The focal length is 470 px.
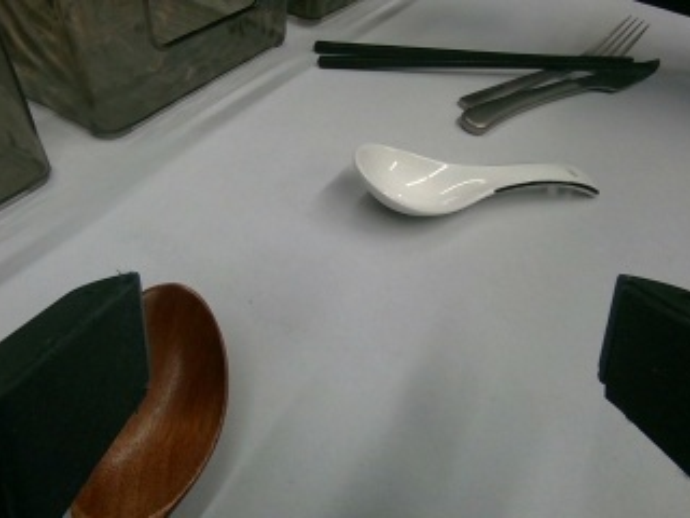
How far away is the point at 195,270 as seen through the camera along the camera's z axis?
6.77 inches

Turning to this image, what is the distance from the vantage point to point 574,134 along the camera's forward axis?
28.0cm

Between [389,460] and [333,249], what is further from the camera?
[333,249]

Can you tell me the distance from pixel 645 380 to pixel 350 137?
192 mm

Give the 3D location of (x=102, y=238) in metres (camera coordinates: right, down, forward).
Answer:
(-0.093, -0.008, 0.175)

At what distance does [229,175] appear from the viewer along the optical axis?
20.9 cm

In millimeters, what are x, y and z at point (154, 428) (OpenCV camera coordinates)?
(-52, 46, 124)

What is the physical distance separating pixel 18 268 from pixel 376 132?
0.571ft

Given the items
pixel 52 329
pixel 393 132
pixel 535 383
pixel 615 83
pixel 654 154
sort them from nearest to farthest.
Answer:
pixel 52 329 → pixel 535 383 → pixel 393 132 → pixel 654 154 → pixel 615 83

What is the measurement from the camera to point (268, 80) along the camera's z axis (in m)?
0.27

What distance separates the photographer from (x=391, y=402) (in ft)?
0.49

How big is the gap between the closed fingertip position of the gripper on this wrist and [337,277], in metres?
0.07

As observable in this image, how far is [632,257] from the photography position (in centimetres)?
21.4

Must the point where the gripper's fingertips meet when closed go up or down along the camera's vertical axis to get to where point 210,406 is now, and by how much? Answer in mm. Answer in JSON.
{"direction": "down", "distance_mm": 35}

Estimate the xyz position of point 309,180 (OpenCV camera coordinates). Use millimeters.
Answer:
(-17, -36, 215)

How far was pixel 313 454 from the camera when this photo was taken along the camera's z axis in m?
0.14

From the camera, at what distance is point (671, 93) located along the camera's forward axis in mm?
339

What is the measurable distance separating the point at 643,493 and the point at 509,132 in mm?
191

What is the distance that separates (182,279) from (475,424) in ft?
0.37

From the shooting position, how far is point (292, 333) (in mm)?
161

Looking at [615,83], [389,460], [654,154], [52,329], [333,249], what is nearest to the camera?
[52,329]

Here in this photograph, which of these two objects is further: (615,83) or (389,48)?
(615,83)

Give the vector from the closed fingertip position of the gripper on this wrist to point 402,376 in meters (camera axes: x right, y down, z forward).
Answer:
(0.012, 0.033, 0.044)

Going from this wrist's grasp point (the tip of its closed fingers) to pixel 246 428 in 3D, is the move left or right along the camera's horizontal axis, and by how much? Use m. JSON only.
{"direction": "left", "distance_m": 0.036}

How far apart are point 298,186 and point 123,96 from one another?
8.9cm

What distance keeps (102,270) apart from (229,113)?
0.11 m

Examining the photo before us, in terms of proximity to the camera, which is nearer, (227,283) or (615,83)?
(227,283)
